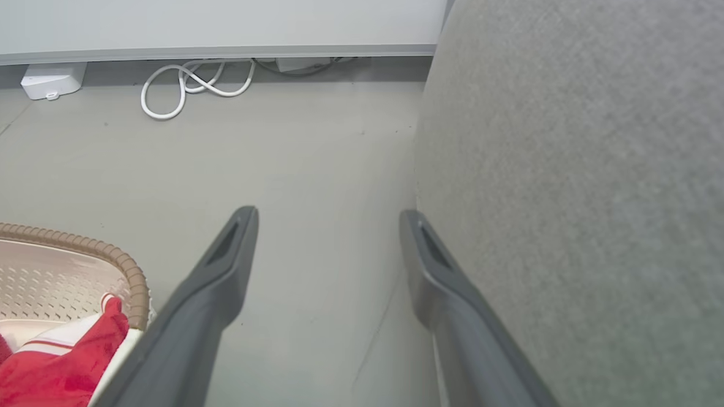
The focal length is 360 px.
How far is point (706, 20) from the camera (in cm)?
8.9
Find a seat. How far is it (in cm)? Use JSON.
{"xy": [598, 195], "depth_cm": 10.1}
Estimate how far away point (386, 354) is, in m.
0.352
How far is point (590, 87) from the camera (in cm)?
11.3
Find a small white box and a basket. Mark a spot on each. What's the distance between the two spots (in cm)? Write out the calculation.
Small white box: at (53, 78), depth ≈ 62.6 cm
Basket: at (12, 232), depth ≈ 26.4 cm
Difference in the image plane ≈ 35.4 cm
Depth difference = 62.6 - 26.4 = 36.2 cm
Total distance = √(difference in the image plane² + depth difference²) = √(35.4² + 36.2²) = 50.6 cm
